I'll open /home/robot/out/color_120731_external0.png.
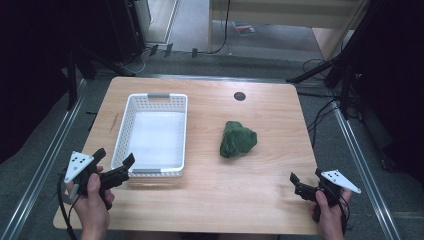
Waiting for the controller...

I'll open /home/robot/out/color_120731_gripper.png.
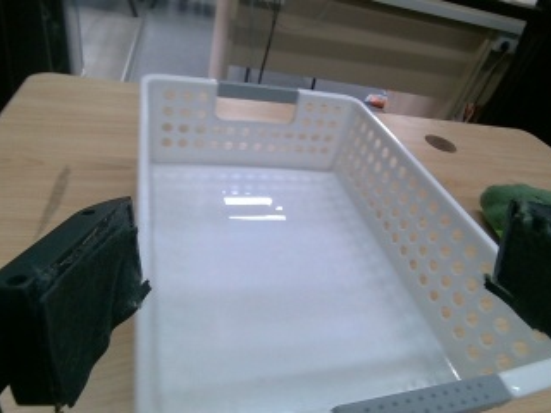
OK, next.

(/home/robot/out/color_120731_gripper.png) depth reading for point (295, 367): 22.7 centimetres
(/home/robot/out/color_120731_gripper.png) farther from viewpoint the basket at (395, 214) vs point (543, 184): point (543, 184)
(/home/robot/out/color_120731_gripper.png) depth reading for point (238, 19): 141.0 centimetres
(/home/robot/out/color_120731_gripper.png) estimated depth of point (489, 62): 164.7 centimetres
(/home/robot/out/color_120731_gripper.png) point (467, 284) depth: 24.4 centimetres
